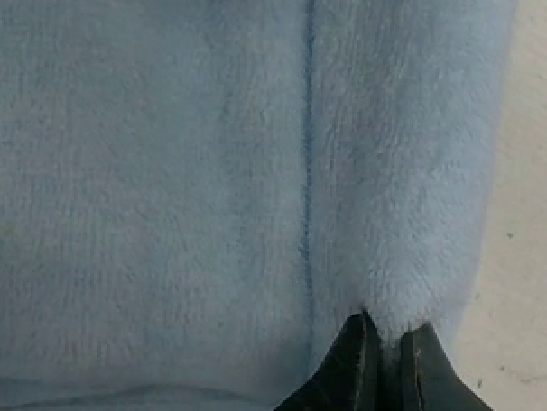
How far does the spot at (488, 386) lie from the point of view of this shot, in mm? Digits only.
189

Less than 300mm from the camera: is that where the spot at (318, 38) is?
yes

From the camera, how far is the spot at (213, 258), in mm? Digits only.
182

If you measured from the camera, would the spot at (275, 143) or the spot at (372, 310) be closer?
spot at (372, 310)

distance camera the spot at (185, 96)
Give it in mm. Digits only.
185

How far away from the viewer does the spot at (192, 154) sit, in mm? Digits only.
184

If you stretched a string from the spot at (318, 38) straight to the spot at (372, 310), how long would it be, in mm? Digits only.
71

